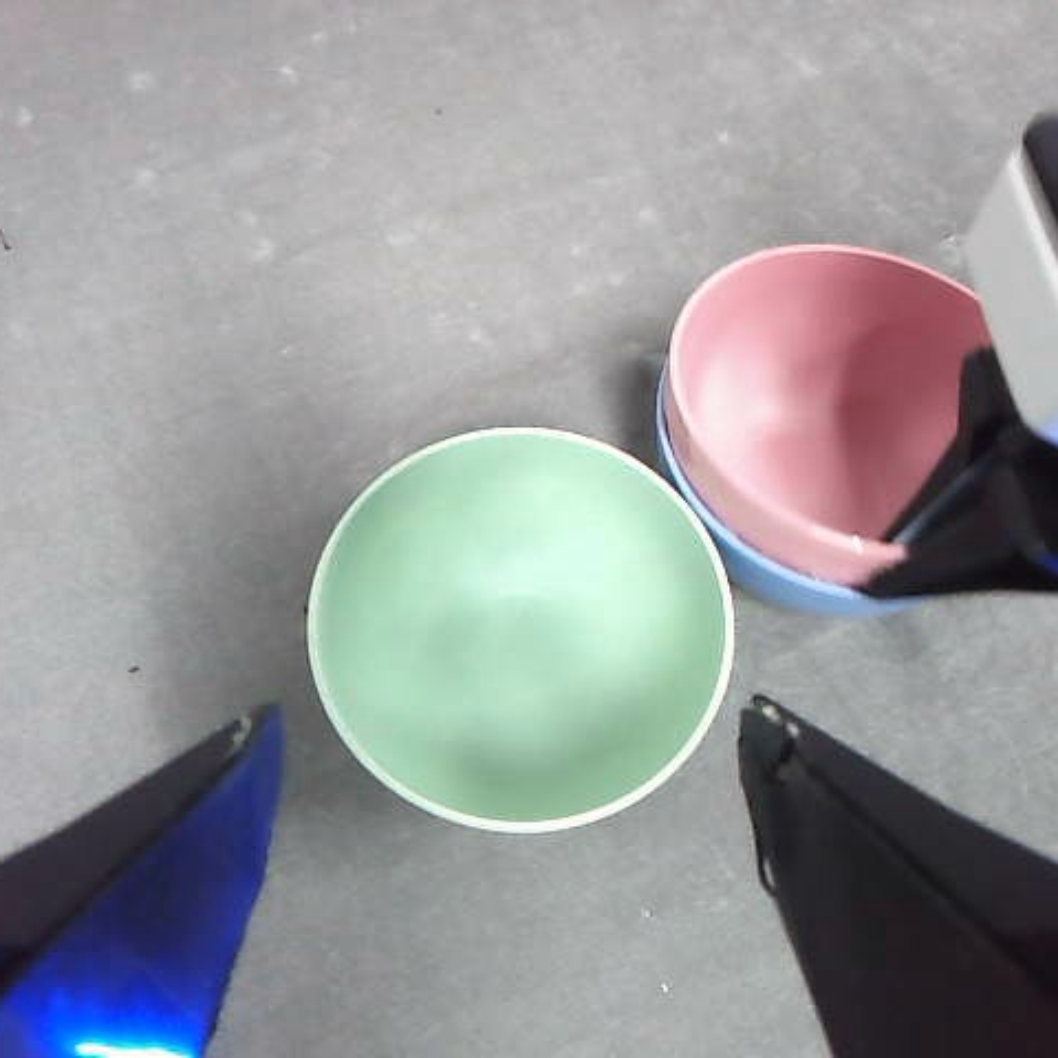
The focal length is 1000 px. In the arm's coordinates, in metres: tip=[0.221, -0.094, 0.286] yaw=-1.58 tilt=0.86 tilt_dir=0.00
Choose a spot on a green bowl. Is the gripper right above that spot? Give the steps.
Green bowl: at (521, 629)
Where the gripper would land: (526, 980)
Gap right in the picture ≈ 0.000 m
Gap up in the picture ≈ 0.134 m
Picture right, in the arm's axes = (cos(yaw), sin(yaw)) = (cos(-1.58), sin(-1.58)) = (-0.009, -1.000)
Picture up, in the arm's axes = (-sin(yaw), cos(yaw)) = (1.000, -0.009)
Move = gap right × picture right + gap up × picture up = 0.000 × (-0.009, -1.000) + 0.134 × (1.000, -0.009) = (0.134, -0.001) m
Goal = tip + move = (0.221, -0.094) + (0.134, -0.001) = (0.355, -0.095) m
Length of the move = √(0.134² + (-0.001)²) = 0.134 m
Lined up (within 0.02 m)? 0.134 ≥ 0.02, so no
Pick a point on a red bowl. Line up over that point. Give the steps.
Red bowl: at (818, 406)
Where the gripper would land: (526, 980)
Gap right in the picture ≈ 0.131 m
Gap up in the picture ≈ 0.227 m
Picture right, in the arm's axes = (cos(yaw), sin(yaw)) = (cos(-1.58), sin(-1.58)) = (-0.009, -1.000)
Picture up, in the arm's axes = (-sin(yaw), cos(yaw)) = (1.000, -0.009)
Move = gap right × picture right + gap up × picture up = 0.131 × (-0.009, -1.000) + 0.227 × (1.000, -0.009) = (0.226, -0.133) m
Goal = tip + move = (0.221, -0.094) + (0.226, -0.133) = (0.447, -0.227) m
Length of the move = √(0.226² + (-0.133)²) = 0.262 m
Lined up before the move (within 0.02 m)? 0.262 ≥ 0.02, so no
